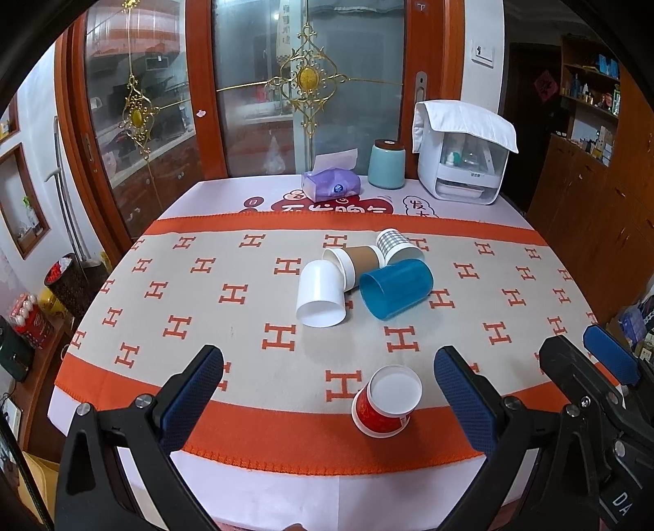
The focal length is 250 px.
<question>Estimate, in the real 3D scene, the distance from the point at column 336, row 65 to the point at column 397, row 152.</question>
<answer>33.8 cm.</answer>
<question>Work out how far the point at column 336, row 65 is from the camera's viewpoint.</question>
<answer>55.6 cm.</answer>
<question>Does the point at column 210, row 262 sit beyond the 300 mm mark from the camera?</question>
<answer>Yes.</answer>
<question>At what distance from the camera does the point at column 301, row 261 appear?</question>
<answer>45.7 cm.</answer>
